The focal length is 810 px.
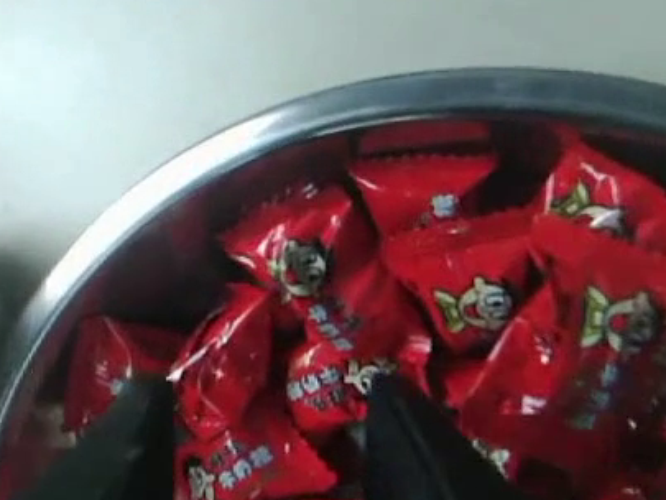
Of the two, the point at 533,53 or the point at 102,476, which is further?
the point at 533,53

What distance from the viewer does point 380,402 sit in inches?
4.24

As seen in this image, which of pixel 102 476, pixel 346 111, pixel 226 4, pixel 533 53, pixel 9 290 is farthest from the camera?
pixel 9 290

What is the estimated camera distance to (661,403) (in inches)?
6.02

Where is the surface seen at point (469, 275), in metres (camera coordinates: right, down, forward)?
(0.025, 0.005, 0.153)

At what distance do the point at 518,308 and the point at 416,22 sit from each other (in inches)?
2.71

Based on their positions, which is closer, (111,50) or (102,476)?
(102,476)

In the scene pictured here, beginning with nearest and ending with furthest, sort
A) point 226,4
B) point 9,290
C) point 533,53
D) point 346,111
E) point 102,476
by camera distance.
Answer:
point 102,476
point 346,111
point 533,53
point 226,4
point 9,290

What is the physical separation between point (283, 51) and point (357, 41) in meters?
0.02

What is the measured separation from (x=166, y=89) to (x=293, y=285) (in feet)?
0.25

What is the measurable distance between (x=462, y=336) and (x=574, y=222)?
0.100 ft

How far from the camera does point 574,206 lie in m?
0.15

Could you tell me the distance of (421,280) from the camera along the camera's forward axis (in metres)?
0.16

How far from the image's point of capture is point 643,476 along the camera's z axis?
6.03 inches

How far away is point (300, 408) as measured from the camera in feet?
0.58

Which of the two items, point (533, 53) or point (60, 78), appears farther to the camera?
point (60, 78)

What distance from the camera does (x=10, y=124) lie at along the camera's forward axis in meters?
0.22

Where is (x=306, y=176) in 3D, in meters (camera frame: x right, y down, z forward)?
(-0.005, -0.015, 0.162)

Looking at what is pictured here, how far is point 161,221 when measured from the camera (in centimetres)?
16.4

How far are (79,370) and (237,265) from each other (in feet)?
0.14

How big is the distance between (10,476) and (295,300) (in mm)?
83

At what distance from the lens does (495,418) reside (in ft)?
0.50

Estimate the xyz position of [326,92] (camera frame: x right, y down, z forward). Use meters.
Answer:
(-0.001, -0.029, 0.150)
